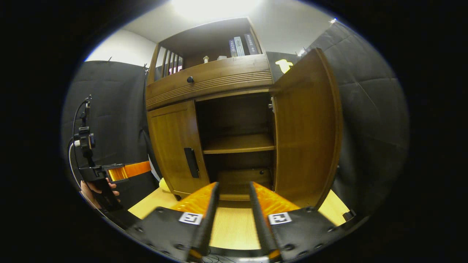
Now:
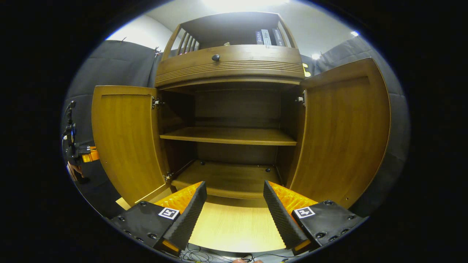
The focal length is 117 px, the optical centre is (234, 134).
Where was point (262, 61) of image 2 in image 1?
[230, 76]
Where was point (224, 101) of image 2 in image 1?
[212, 112]
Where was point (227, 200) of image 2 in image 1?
[226, 203]
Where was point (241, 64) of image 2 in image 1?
[213, 81]
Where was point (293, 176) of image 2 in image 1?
[275, 178]
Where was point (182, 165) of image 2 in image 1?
hidden
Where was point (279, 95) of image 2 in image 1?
[263, 100]
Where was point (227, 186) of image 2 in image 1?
[223, 190]
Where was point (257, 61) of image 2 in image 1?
[226, 76]
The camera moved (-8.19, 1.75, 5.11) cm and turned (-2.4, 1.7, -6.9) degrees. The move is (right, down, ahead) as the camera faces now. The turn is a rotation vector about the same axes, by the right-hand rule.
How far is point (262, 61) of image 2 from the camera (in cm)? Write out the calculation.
Match in image 1: (230, 76)
Lens distortion: too large to triangulate
Depth: about 28.9 cm
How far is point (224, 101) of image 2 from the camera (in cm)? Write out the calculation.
Match in image 1: (212, 112)
Lens distortion: too large to triangulate
Depth: about 69.6 cm
